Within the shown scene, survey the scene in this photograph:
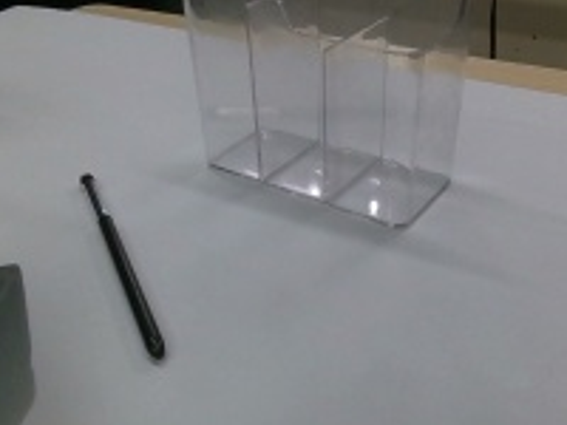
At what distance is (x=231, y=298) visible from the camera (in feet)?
0.84

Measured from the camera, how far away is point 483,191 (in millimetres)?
316

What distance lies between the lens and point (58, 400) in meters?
0.21

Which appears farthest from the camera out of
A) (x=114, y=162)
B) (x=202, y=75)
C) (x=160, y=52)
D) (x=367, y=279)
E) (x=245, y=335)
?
(x=160, y=52)

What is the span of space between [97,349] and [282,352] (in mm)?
72

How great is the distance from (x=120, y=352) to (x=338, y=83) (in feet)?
0.48

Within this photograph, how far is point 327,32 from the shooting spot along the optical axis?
12.86 inches

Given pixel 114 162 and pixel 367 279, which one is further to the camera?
pixel 114 162

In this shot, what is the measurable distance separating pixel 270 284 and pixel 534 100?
243 millimetres

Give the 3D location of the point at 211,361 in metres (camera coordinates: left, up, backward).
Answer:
(0.027, -0.056, -0.228)

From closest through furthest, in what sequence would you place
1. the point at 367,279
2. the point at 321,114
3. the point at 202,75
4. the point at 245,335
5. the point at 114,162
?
1. the point at 245,335
2. the point at 367,279
3. the point at 321,114
4. the point at 202,75
5. the point at 114,162

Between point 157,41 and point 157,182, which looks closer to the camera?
point 157,182

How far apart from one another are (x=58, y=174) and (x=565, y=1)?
4.483 ft

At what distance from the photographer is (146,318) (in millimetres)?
241

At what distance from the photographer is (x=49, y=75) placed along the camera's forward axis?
497 millimetres

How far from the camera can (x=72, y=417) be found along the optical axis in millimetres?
208

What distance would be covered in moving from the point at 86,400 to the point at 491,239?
187mm

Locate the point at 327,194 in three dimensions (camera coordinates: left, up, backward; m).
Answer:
(-0.021, 0.009, -0.308)

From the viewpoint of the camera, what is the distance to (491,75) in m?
0.50

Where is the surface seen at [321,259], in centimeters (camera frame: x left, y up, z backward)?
(-1.7, -2.1, -27.7)

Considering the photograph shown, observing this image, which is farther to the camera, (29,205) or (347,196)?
(29,205)

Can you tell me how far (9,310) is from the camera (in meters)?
0.08

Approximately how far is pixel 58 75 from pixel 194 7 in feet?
0.78
